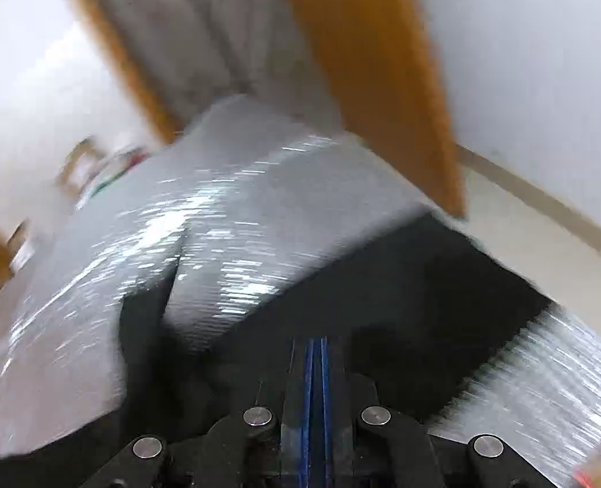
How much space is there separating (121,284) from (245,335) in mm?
203

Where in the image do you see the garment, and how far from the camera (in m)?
[410,289], 0.195 m

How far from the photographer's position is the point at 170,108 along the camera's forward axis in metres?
1.563

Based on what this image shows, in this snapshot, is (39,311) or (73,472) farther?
(39,311)

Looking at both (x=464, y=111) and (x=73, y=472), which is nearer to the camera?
(x=73, y=472)

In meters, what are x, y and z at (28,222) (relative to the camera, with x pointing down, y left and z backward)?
(-0.110, 1.303, -1.332)

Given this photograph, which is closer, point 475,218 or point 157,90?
point 475,218

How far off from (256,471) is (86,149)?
150.7cm

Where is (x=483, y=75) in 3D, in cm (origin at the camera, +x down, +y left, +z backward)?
(-51.3, -54.3, -88.7)

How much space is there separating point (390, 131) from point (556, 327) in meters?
1.266

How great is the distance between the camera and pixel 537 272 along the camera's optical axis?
0.877m

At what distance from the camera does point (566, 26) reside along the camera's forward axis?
1.605 feet

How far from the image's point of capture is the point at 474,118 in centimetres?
106.8

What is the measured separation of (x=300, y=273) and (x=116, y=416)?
17.7 cm

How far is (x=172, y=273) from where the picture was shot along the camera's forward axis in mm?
319

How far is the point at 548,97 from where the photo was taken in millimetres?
693

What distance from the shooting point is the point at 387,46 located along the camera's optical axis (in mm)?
891

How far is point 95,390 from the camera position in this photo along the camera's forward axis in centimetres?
25.2
